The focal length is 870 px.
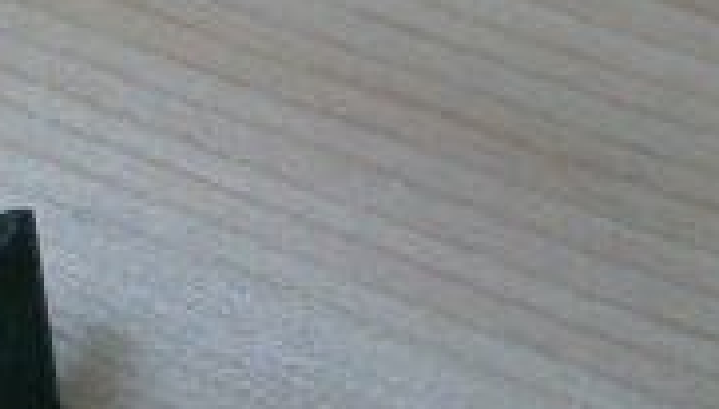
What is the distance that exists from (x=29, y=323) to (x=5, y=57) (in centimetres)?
5.1

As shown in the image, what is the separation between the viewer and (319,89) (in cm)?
11.3

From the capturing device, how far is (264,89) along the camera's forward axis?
11.3 centimetres

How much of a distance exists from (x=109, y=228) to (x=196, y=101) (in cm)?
2.0

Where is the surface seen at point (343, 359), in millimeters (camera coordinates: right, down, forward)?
(-2, 17, 97)

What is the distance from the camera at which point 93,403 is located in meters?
0.096

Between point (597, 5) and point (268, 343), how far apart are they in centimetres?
6.4

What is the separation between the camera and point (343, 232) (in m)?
0.104

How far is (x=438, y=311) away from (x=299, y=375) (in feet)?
0.057

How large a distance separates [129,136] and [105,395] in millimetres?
33

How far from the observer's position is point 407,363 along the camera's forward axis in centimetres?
9.7

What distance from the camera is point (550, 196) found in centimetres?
10.5

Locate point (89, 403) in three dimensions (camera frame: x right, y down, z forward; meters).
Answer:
(-0.030, 0.022, 0.096)

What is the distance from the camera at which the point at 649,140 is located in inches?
4.24

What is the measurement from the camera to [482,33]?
0.380 ft

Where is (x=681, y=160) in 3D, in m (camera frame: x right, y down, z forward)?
(0.040, -0.005, 0.106)

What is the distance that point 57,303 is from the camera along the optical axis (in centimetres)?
10.1

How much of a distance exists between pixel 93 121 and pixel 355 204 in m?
0.036
